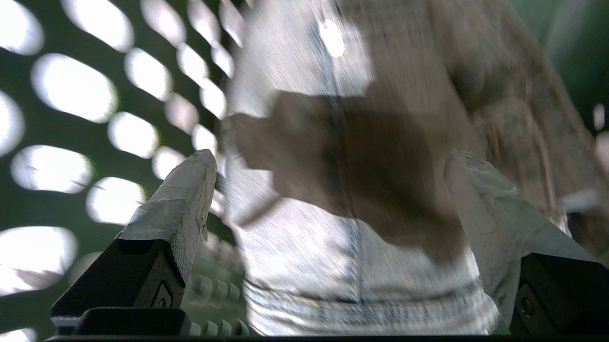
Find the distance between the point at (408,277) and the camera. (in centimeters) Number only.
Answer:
14.9
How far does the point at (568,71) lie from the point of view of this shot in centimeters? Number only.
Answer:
19.2
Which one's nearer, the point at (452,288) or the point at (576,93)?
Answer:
point at (452,288)
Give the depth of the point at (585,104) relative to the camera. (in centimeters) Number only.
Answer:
19.5
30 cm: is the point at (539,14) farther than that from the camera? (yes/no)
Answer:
no
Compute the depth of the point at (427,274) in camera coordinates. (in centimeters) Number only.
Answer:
14.9
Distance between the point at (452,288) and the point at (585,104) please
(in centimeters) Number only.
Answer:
15.3
